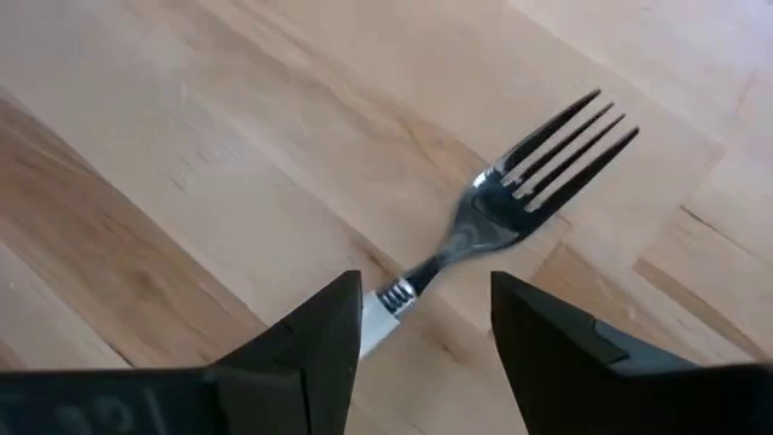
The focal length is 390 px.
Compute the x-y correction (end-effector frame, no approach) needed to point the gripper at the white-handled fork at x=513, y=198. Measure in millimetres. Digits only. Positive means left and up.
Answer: (-28, +18)
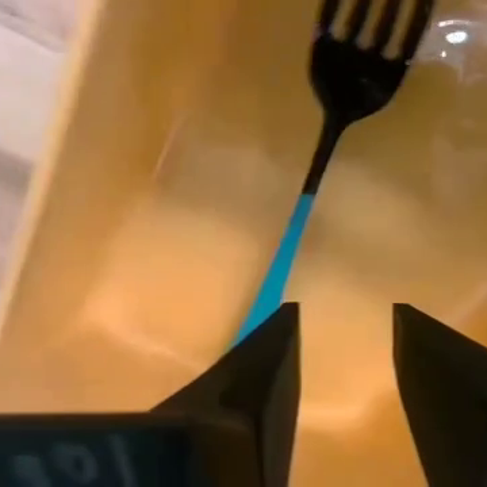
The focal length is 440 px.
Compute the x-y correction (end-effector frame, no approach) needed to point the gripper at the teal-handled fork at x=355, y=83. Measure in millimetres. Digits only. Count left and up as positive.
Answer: (-2, +55)
